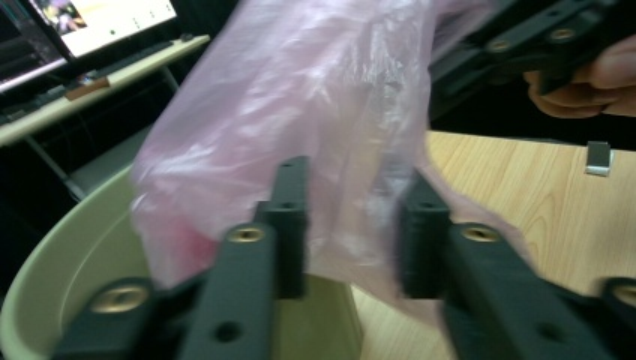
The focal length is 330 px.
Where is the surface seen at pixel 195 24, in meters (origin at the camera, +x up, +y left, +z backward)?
(0.941, 0.734, -1.962)

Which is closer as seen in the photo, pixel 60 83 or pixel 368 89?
pixel 368 89

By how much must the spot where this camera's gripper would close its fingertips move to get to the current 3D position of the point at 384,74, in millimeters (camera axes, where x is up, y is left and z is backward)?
(43, -13, -1)

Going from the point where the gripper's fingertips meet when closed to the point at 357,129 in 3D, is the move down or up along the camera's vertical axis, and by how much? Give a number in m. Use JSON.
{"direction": "up", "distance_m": 0.023}

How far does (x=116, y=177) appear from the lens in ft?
0.92

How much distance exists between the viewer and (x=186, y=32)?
1.94 meters

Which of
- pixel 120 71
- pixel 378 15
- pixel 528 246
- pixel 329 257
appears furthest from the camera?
pixel 120 71

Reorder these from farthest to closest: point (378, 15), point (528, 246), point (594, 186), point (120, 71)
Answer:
point (120, 71), point (594, 186), point (528, 246), point (378, 15)

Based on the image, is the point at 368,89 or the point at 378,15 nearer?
the point at 368,89

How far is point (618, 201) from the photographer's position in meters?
0.34

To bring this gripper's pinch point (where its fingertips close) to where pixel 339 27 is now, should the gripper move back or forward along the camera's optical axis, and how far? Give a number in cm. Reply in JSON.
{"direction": "forward", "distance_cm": 1.8}

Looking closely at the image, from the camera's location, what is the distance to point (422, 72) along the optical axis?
11.4 centimetres

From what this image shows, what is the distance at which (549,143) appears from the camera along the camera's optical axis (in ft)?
1.43

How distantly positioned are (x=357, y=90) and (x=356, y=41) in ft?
0.08

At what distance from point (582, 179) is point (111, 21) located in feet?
6.54

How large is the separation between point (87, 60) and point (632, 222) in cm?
204.8

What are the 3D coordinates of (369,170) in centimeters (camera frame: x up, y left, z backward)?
(0.3, -1.6, -9.9)

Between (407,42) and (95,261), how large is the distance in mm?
276

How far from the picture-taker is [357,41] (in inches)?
4.83

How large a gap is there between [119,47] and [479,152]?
1.90m

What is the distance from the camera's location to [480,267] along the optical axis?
6.2cm

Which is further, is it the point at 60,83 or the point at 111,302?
the point at 60,83

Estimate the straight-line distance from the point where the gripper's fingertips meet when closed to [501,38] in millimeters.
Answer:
119

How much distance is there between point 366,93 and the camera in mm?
110

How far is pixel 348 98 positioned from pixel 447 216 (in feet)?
0.17

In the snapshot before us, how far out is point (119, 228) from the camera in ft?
0.92

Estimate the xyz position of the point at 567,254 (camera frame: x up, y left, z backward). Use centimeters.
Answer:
(-7.3, -24.5, -31.4)
